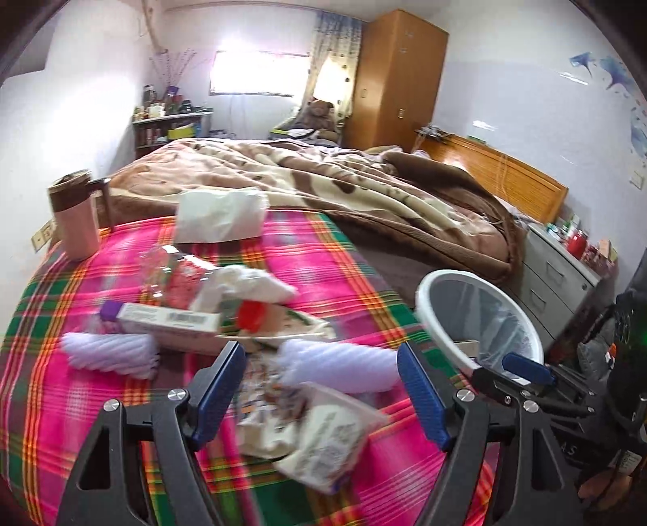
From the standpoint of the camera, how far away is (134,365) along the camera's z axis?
0.158 m

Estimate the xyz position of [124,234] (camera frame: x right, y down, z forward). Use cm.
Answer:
(-33.6, -7.8, 32.6)

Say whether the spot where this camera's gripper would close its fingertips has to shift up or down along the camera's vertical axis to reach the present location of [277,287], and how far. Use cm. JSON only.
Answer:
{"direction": "up", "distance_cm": 2.7}

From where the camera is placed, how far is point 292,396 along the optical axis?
0.522 ft

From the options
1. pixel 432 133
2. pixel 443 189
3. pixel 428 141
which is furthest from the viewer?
pixel 428 141

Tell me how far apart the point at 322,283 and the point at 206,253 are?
170 millimetres

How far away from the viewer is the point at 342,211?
56.7cm

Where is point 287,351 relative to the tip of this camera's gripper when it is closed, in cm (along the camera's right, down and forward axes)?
(-2.1, 1.2, 2.7)

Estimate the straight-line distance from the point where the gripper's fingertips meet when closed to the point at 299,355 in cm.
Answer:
3.0

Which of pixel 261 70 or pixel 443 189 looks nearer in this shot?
pixel 443 189

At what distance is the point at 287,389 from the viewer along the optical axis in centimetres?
15.9

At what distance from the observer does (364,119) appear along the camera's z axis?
1914 millimetres

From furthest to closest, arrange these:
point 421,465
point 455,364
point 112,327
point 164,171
1. point 164,171
2. point 455,364
3. point 112,327
4. point 421,465

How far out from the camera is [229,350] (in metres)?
0.103

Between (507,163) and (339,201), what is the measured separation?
48.03 inches

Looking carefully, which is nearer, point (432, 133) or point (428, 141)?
point (432, 133)

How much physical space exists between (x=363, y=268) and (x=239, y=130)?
8.213 feet

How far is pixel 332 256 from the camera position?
369mm

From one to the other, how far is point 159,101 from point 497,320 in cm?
292.2

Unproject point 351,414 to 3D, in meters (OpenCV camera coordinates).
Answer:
(0.019, 0.081, 0.134)

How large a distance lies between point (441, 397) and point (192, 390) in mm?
89

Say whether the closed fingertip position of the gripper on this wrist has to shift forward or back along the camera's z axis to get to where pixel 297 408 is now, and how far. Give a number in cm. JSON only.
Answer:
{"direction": "forward", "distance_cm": 2.8}

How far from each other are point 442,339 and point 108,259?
47.1cm

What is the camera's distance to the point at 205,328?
18.9cm

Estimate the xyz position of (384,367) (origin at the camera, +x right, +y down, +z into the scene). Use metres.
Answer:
(0.053, 0.072, 0.190)

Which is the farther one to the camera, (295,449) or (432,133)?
(432,133)

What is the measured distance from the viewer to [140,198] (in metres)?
0.490
